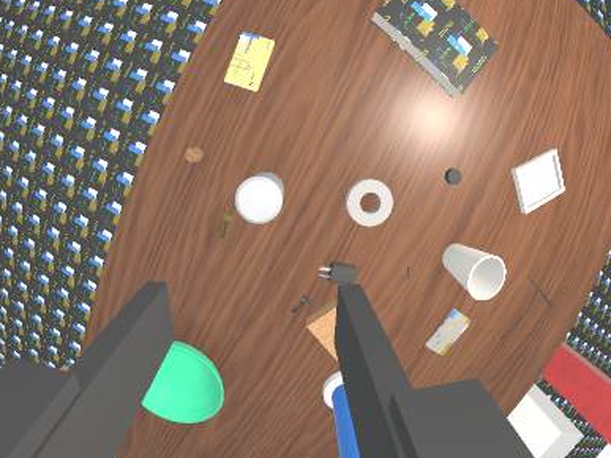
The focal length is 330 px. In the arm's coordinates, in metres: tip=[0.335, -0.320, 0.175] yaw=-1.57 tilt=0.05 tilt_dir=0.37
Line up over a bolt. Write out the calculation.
Bolt: pixel (224, 225)
Going straight down, the gripper lands at: (277, 204)
Gap right in the picture ≈ -0.083 m
Gap up in the picture ≈ -0.049 m
Picture right, in the arm's axes = (cos(yaw), sin(yaw)) = (cos(-1.57), sin(-1.57)) = (0.001, -1.000)
Picture up, in the arm's axes = (-sin(yaw), cos(yaw)) = (1.000, 0.001)
Move = gap right * picture right + gap up * picture up = -0.083 * (0.001, -1.000) + (-0.049) * (1.000, 0.001) = (-0.049, 0.083) m
Goal = tip + move = (0.335, -0.320) + (-0.049, 0.083) = (0.286, -0.237) m
Distance to move = sqrt((-0.049)^2 + 0.083^2) = 0.096 m
Lined up before the move (within 0.02 m)? 0.096 >= 0.02, so no
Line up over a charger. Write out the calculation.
Charger: pixel (340, 274)
Going straight down, the gripper lands at: (277, 204)
Gap right in the picture ≈ 0.091 m
Gap up in the picture ≈ -0.118 m
Picture right, in the arm's axes = (cos(yaw), sin(yaw)) = (cos(-1.57), sin(-1.57)) = (0.001, -1.000)
Picture up, in the arm's axes = (-sin(yaw), cos(yaw)) = (1.000, 0.001)
Move = gap right * picture right + gap up * picture up = 0.091 * (0.001, -1.000) + (-0.118) * (1.000, 0.001) = (-0.118, -0.091) m
Goal = tip + move = (0.335, -0.320) + (-0.118, -0.091) = (0.217, -0.411) m
Distance to move = sqrt((-0.118)^2 + (-0.091)^2) = 0.149 m
Lined up before the move (within 0.02 m)? 0.149 >= 0.02, so no
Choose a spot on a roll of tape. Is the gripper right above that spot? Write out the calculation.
Roll of tape: pixel (379, 209)
Going straight down, the gripper lands at: (277, 204)
Gap right in the picture ≈ 0.148 m
Gap up in the picture ≈ -0.022 m
Picture right, in the arm's axes = (cos(yaw), sin(yaw)) = (cos(-1.57), sin(-1.57)) = (0.001, -1.000)
Picture up, in the arm's axes = (-sin(yaw), cos(yaw)) = (1.000, 0.001)
Move = gap right * picture right + gap up * picture up = 0.148 * (0.001, -1.000) + (-0.022) * (1.000, 0.001) = (-0.022, -0.148) m
Goal = tip + move = (0.335, -0.320) + (-0.022, -0.148) = (0.313, -0.468) m
Distance to move = sqrt((-0.022)^2 + (-0.148)^2) = 0.150 m
Lined up (within 0.02 m)? 0.150 >= 0.02, so no
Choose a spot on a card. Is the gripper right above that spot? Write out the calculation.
Card: pixel (250, 62)
Going straight down, the gripper lands at: (277, 204)
Gap right in the picture ≈ -0.046 m
Gap up in the picture ≈ 0.198 m
Picture right, in the arm's axes = (cos(yaw), sin(yaw)) = (cos(-1.57), sin(-1.57)) = (0.001, -1.000)
Picture up, in the arm's axes = (-sin(yaw), cos(yaw)) = (1.000, 0.001)
Move = gap right * picture right + gap up * picture up = -0.046 * (0.001, -1.000) + 0.198 * (1.000, 0.001) = (0.198, 0.046) m
Goal = tip + move = (0.335, -0.320) + (0.198, 0.046) = (0.533, -0.274) m
Distance to move = sqrt(0.198^2 + 0.046^2) = 0.203 m
Lined up (within 0.02 m)? 0.203 >= 0.02, so no
